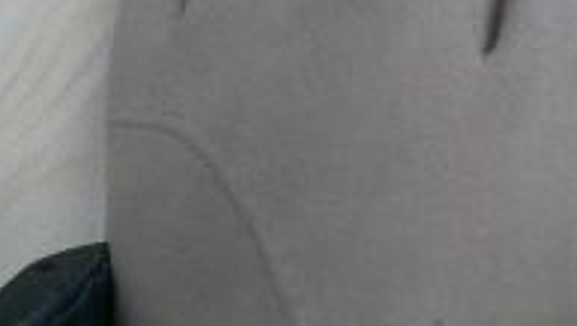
Question: What's the 3D distance the glove at pixel <387, 252> to pixel <246, 240>? Roughly is fine. Write numbers in words.
Answer: Twenty millimetres.

Question: Guess how far pixel <327, 216> is from the lens. Roughly is fine. Write numbers in words.
Answer: Ninety-one millimetres.

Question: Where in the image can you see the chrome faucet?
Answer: Chrome faucet not found.

